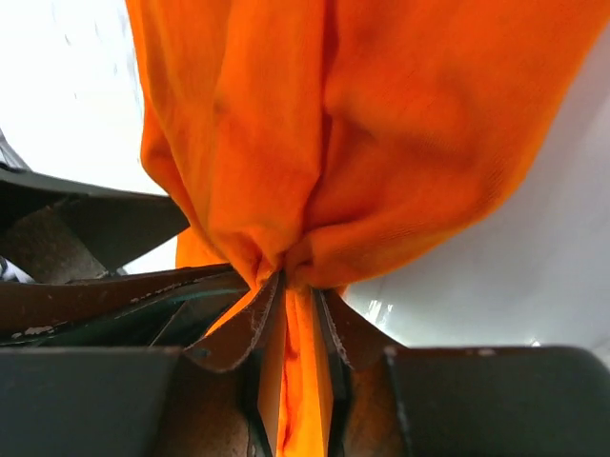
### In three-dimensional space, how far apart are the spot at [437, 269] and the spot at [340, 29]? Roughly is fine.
72 mm

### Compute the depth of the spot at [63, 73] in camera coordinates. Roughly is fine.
257 mm

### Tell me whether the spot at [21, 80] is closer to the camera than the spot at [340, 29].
no

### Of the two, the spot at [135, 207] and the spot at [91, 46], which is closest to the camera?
the spot at [135, 207]

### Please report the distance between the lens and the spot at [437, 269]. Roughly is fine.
111 mm

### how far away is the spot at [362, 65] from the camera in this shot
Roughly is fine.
94 mm

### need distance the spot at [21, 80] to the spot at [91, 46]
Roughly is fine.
192 mm

